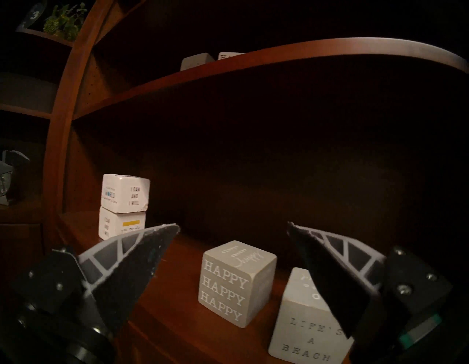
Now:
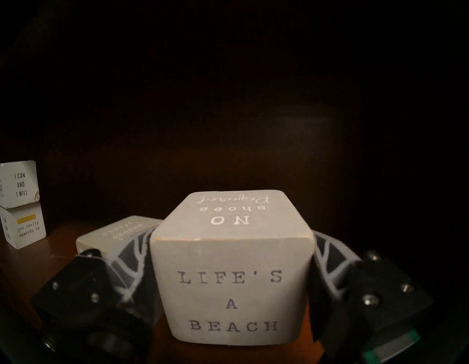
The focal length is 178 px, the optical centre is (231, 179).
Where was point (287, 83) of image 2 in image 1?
[365, 148]
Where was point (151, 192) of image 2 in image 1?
[233, 219]
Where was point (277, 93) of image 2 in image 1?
[356, 155]
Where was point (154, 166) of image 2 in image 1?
[239, 199]
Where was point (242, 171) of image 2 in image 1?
[316, 216]
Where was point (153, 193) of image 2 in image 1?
[234, 220]
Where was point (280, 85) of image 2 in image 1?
[359, 149]
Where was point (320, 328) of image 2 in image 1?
on the gripper
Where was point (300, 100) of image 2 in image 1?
[375, 164]
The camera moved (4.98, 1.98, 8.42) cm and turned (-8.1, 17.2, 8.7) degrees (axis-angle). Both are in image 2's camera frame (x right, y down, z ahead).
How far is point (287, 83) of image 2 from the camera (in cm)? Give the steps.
Match in image 1: (365, 148)
Lens distortion: too large to triangulate
Depth by eye: about 29.3 cm
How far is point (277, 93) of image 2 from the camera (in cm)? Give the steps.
Match in image 1: (356, 155)
Lens distortion: too large to triangulate
Depth by eye: about 29.9 cm
